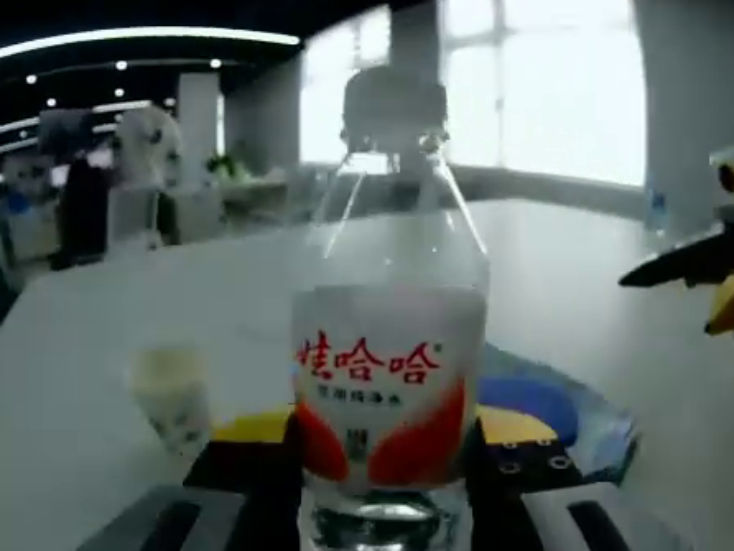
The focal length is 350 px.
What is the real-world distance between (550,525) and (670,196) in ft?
7.87

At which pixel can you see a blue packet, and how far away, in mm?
(565, 420), 250 mm

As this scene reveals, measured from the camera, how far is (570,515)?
4.7cm

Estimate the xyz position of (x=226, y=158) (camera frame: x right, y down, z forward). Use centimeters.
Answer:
(-134.2, -109.2, 299.3)

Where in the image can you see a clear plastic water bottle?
(390, 354)

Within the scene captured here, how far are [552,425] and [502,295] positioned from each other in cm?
32.8

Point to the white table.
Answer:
[71,369]

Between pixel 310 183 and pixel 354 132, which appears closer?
pixel 354 132

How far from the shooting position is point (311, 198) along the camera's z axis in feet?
8.87

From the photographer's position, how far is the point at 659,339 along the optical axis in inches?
14.27

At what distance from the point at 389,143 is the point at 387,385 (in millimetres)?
60

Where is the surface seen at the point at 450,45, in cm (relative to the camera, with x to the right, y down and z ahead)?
(69.7, -197.0, 246.4)

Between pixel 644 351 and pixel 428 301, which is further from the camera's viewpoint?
pixel 644 351

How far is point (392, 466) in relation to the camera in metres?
0.08

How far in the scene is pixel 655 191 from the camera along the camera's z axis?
1139 mm

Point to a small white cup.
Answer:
[175, 395]

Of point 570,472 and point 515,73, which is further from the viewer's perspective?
point 515,73

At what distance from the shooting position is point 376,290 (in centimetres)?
8.0

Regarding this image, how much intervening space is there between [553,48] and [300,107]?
335.9 cm

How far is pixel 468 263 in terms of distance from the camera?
0.09 m

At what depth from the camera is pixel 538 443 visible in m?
0.08
